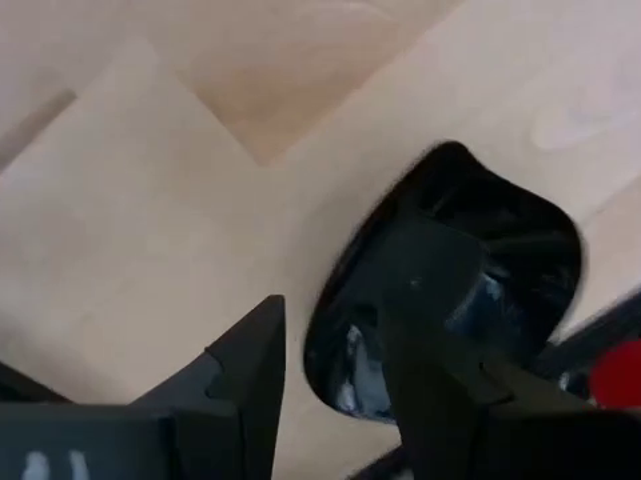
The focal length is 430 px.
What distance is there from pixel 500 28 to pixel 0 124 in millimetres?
140

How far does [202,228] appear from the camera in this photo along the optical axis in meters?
0.14

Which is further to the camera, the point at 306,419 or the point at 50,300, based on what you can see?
the point at 306,419

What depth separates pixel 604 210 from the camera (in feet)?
0.56

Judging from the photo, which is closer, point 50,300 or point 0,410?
point 0,410

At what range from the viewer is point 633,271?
192 millimetres

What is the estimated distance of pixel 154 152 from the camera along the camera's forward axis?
4.75 inches

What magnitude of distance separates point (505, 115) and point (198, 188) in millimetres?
100

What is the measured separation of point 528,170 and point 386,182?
52mm

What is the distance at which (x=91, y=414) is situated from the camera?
3.3 centimetres

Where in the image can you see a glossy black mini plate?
(456, 279)

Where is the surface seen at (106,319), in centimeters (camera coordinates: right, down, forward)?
(-7.3, 2.7, 14.3)

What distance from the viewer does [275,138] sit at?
127mm

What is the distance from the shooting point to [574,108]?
146 millimetres

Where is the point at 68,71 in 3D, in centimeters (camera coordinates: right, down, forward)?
(-6.4, -4.3, 10.6)

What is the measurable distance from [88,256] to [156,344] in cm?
4.2

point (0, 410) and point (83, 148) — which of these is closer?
point (0, 410)

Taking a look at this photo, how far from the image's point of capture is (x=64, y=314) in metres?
0.14
